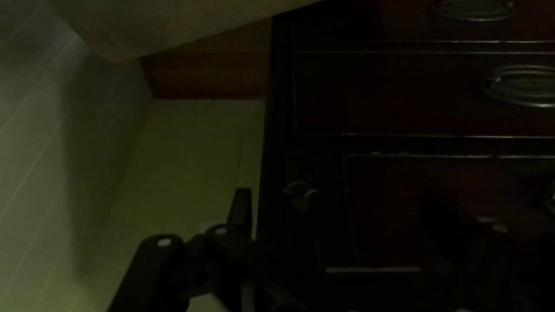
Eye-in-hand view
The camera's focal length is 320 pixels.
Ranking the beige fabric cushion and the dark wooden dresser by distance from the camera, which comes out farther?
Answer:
the beige fabric cushion
